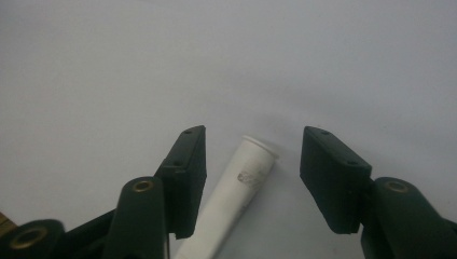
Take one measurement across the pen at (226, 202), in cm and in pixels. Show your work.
True span ≈ 2.1 cm
Edge pixels: (211, 194), (243, 212)
Span in the image = √((243 − 211)² + (212 − 194)²) = 37 px
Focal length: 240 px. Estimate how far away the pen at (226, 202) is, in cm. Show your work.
Depth = focal length × true span / span in the image = 240 × 2.1 / 37 = 13.6 cm
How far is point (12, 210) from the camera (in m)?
0.179
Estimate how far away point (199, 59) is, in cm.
19.5
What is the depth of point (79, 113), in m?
0.199
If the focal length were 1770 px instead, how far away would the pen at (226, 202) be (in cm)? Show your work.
Depth = focal length × true span / span in the image = 1770 × 2.1 / 37 = 100.5 cm
